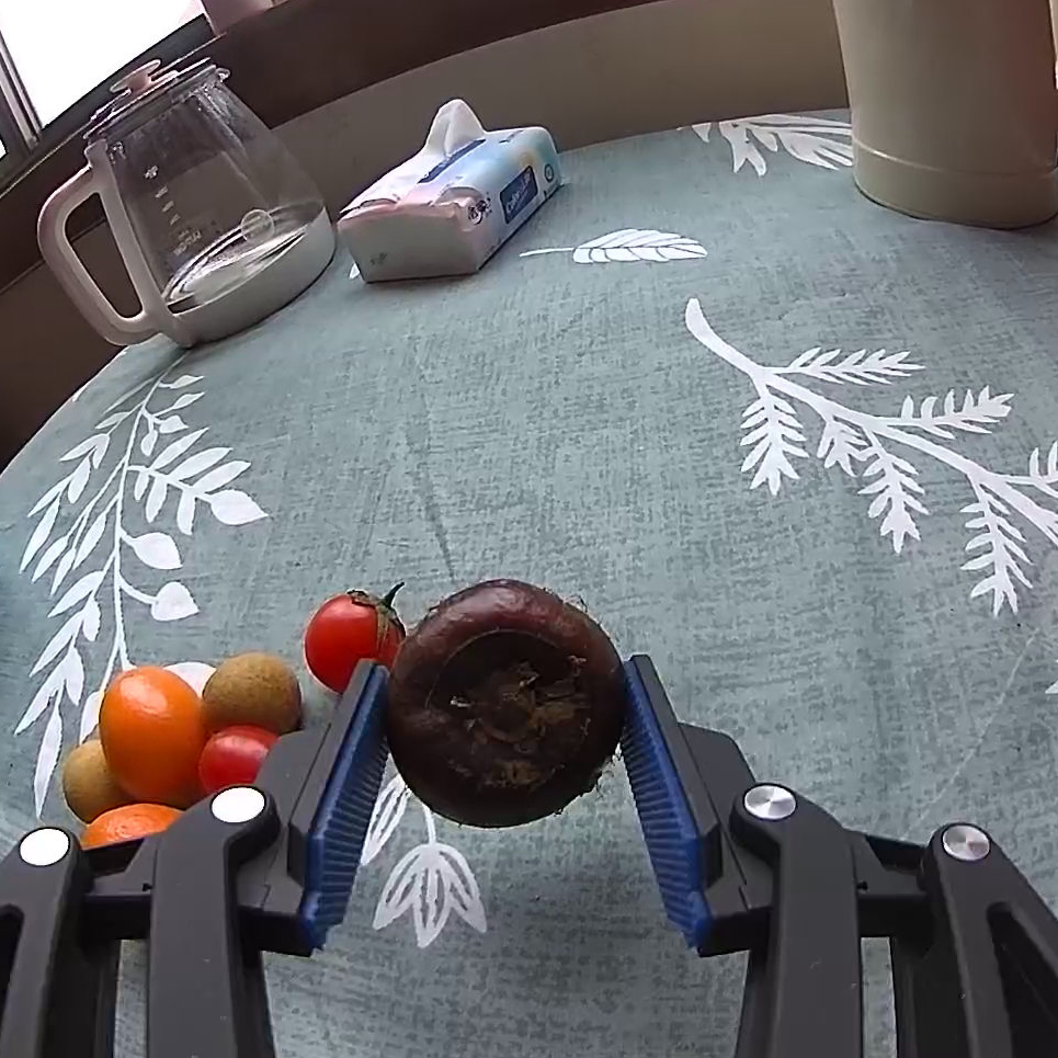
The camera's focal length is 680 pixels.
(1) what's the camera-frame offset from the orange fruit at 104,826 to the dark fruit at 507,687 (left/right, up/down, forward/back)? (in m) Roughly is fine.
Solution: 0.10 m to the right, 0.05 m up, 0.03 m back.
(2) To end up at the orange fruit at 104,826, should the cherry tomato at 354,628 be nudged left or right?
Solution: Left.
(3) Within the camera frame, is the orange fruit at 104,826 situated up or down from the kettle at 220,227?
Solution: Down.
(4) If the robot picked up the dark fruit at 507,687, would it need to carry it left or right to reach the kettle?
Solution: Left.
(5) To reach the cherry tomato at 354,628, which vertical direction in the picture must the orange fruit at 104,826 travel?
Solution: Up.
(6) Does the dark fruit at 507,687 have a width smaller than 0.022 m? (yes/no)
Solution: No.
